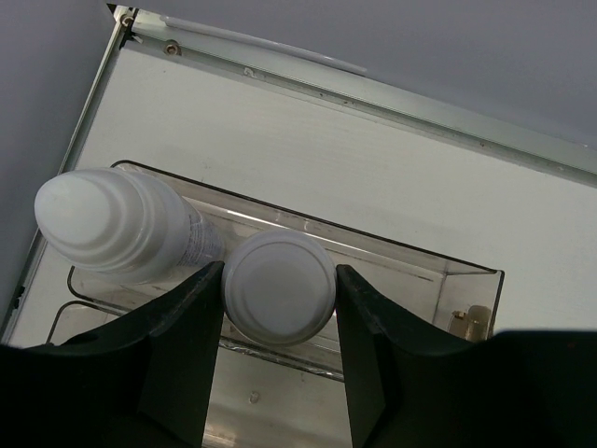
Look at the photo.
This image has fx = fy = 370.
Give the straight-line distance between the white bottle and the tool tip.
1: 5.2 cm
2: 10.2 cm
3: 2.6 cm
3
